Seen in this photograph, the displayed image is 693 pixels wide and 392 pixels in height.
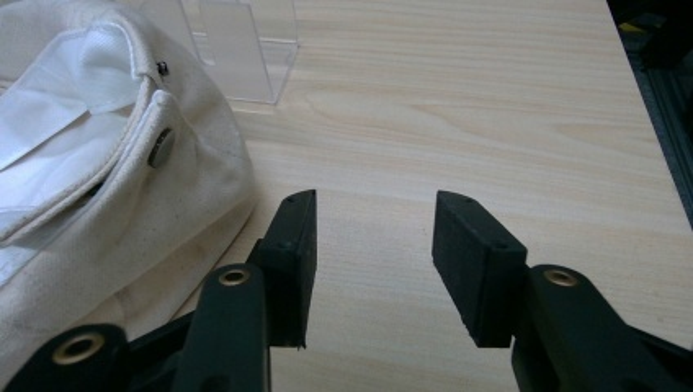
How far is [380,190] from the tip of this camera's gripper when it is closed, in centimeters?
8.0

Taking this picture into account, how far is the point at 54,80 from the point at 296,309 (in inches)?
7.69

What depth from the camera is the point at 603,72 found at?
232mm

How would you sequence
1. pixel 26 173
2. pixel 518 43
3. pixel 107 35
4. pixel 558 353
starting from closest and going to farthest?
pixel 558 353, pixel 107 35, pixel 26 173, pixel 518 43

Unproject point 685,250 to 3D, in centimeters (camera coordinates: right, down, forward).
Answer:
(16.1, 2.6, 16.8)

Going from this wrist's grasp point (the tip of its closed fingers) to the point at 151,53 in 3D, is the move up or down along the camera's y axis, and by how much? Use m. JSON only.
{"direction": "up", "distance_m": 0.050}

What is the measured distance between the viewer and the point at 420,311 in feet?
0.515

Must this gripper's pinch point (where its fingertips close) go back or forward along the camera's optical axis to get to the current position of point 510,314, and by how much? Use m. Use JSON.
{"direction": "back", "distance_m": 0.038}

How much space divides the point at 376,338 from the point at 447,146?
0.373 feet

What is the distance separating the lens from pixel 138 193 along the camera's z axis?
99 mm

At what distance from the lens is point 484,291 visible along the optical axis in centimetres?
7.4

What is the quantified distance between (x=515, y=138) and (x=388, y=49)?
10.8cm

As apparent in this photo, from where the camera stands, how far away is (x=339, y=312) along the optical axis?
15.8 centimetres

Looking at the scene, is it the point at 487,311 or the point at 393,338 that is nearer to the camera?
the point at 487,311

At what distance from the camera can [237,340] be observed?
0.054 metres

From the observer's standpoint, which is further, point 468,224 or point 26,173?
point 26,173

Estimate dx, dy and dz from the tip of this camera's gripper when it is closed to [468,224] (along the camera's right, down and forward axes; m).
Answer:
(0.019, 0.000, -0.030)

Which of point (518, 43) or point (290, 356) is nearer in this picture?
point (290, 356)

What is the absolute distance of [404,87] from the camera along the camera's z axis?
0.758 ft

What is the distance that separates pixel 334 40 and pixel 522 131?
144mm

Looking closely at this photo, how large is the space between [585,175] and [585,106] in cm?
5.4

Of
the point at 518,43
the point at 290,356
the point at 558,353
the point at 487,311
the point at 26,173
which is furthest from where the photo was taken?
the point at 518,43

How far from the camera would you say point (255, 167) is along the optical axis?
7.94 inches

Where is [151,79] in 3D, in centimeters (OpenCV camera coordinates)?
(-5.6, -3.3, 10.1)

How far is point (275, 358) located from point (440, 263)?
90mm

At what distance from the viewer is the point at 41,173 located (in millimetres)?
198

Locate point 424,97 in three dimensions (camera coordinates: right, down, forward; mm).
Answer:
(50, -63, 226)
